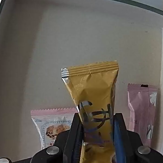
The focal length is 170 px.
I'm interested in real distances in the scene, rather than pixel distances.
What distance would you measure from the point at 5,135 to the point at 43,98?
6.8 cm

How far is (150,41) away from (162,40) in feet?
0.061

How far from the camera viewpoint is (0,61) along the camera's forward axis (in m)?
0.187

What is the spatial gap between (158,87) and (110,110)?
12.3cm

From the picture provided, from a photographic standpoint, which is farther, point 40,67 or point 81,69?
point 40,67

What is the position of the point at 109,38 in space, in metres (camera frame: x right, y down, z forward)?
(0.034, -0.053, 0.201)

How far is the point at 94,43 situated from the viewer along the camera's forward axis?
0.651ft

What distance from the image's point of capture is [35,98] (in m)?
0.188

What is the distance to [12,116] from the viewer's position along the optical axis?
18.4cm

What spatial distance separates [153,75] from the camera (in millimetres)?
201

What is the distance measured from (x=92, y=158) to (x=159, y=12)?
18.1 centimetres

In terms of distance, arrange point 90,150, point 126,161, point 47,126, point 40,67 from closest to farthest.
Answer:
point 126,161 → point 90,150 → point 47,126 → point 40,67

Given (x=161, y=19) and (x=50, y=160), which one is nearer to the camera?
(x=50, y=160)

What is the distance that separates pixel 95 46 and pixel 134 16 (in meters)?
0.066

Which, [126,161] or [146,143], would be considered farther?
[146,143]

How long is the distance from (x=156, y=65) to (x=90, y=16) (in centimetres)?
10.6

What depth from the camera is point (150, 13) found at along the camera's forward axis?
183 mm

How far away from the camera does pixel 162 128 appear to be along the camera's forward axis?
0.593 feet

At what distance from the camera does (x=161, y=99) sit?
0.194 m

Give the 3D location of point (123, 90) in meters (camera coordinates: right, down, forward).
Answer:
(0.050, 0.011, 0.196)

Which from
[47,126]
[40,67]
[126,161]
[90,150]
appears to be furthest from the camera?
[40,67]

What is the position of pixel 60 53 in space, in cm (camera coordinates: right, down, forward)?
(-2.5, -3.3, 19.4)

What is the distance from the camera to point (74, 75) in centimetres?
11.2
